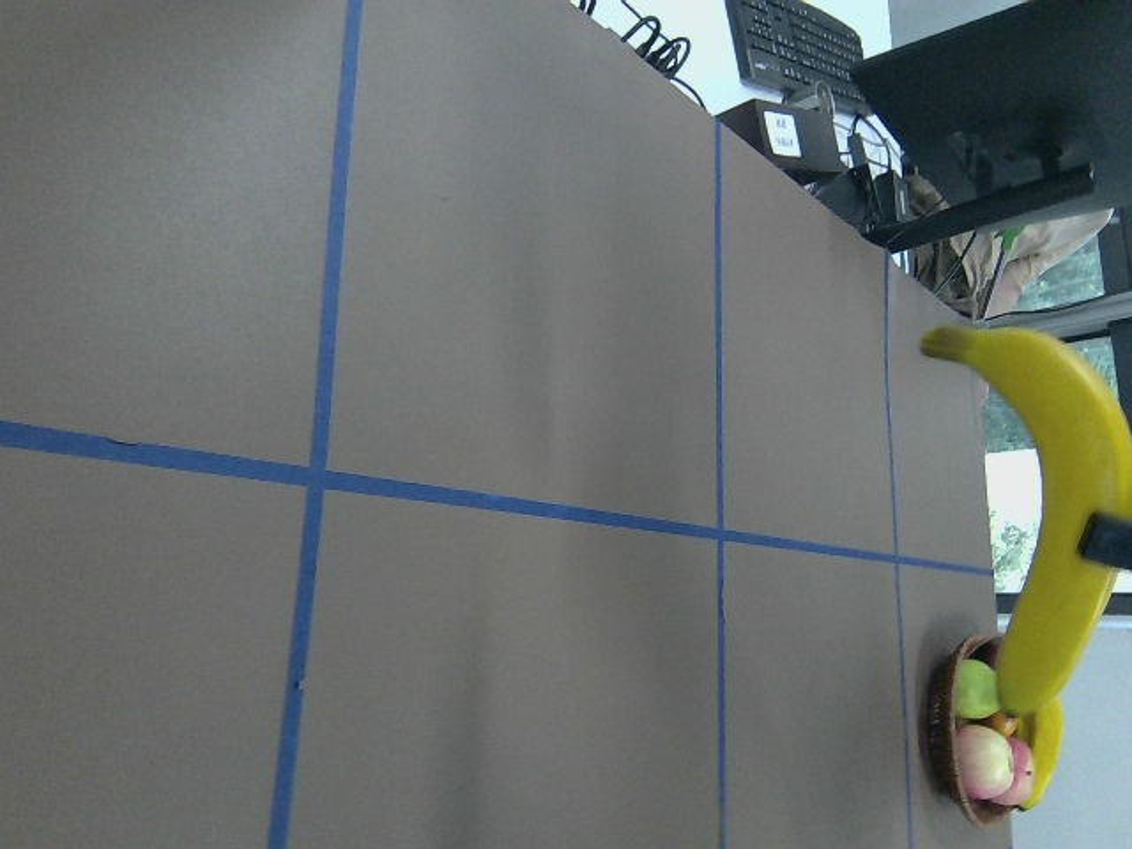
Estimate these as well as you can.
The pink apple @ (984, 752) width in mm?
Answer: 63mm
